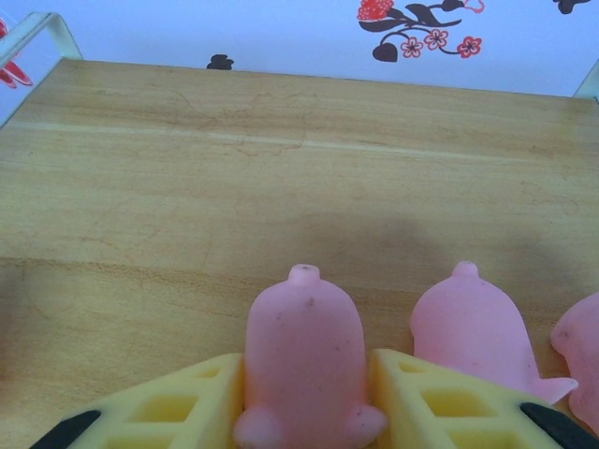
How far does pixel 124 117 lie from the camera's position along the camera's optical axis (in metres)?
0.17

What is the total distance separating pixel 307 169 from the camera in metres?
0.16

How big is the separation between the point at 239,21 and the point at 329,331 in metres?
0.36

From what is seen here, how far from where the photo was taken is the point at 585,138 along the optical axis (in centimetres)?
17.1

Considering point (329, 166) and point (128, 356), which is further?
point (329, 166)

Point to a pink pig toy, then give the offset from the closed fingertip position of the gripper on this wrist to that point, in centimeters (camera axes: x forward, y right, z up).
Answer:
(304, 340), offset (-1.6, -0.1, 1.2)

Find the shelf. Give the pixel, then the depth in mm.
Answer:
(188,178), 152 mm

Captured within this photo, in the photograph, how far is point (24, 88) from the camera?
0.579 ft

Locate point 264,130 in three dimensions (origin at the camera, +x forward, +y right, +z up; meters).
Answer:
(0.169, -0.017, 0.044)

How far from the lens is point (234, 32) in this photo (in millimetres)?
359

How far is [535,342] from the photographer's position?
0.375ft

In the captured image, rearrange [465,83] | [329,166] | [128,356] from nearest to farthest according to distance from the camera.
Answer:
[128,356] → [329,166] → [465,83]

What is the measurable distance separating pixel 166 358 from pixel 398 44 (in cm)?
35.0

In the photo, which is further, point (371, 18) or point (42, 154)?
point (371, 18)

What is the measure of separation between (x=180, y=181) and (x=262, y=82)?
0.249 feet

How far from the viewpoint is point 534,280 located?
0.13 meters

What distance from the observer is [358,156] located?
0.16 metres

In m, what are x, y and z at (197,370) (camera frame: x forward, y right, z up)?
(0.079, -0.023, -0.032)
